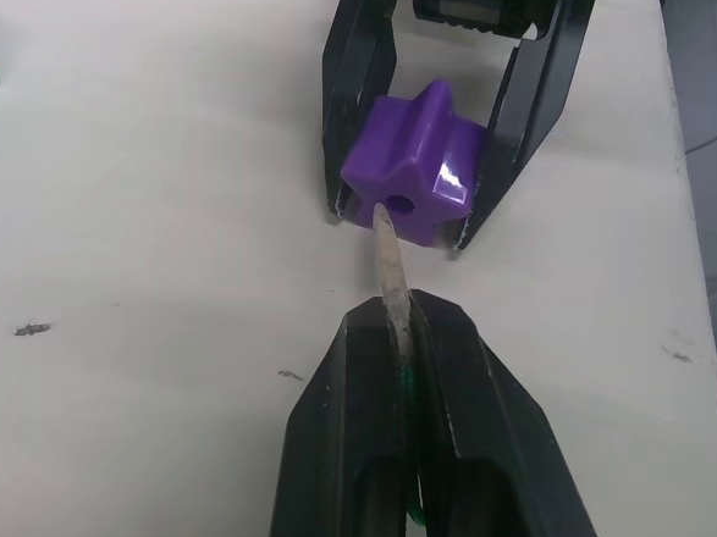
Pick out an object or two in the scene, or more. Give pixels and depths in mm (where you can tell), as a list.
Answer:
- lace (391, 273)
- desk (133, 243)
- purple ridged plastic block (412, 178): 116 mm

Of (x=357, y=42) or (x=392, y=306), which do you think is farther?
(x=357, y=42)

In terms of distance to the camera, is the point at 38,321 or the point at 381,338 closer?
the point at 381,338

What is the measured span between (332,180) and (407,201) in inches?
0.85

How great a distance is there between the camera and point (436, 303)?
3.33 inches

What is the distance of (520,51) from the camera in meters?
0.114

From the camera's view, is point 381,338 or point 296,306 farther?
point 296,306

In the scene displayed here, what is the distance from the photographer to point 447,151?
121mm

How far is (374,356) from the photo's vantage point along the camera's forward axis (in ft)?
0.234

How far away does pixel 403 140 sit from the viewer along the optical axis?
11.8 centimetres

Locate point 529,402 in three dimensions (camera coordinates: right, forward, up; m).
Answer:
(0.024, 0.067, -0.019)

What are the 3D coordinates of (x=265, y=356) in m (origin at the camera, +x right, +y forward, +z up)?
(-0.022, 0.115, -0.021)

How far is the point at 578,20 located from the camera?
0.383 feet

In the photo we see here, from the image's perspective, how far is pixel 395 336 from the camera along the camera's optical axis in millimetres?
79

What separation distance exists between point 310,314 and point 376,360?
0.054m

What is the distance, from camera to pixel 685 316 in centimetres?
12.7

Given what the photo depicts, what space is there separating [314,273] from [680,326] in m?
0.097
